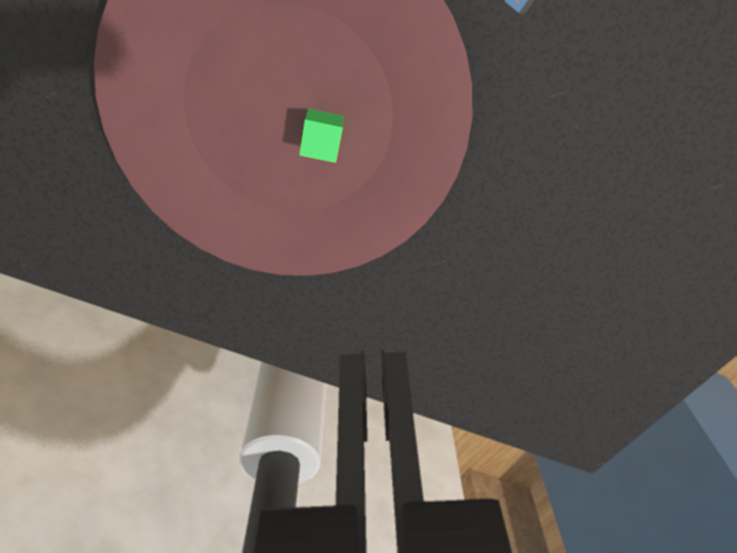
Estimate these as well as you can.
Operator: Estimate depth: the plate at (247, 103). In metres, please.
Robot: That's 0.371 metres.
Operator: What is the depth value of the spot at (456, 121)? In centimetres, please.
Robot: That's 36.9 centimetres.
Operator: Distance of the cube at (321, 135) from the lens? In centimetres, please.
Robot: The cube at (321, 135) sits about 35.8 centimetres away.
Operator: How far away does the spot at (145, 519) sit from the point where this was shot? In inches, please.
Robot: 24.3 inches or so.
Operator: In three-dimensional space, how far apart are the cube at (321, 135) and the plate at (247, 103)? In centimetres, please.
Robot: Around 6.1 centimetres, point to point.
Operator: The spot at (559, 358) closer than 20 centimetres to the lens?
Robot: No
